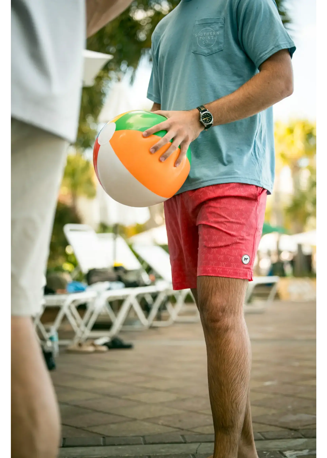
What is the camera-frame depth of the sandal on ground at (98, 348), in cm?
618.4
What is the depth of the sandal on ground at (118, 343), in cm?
632.8
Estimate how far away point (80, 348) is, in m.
6.09
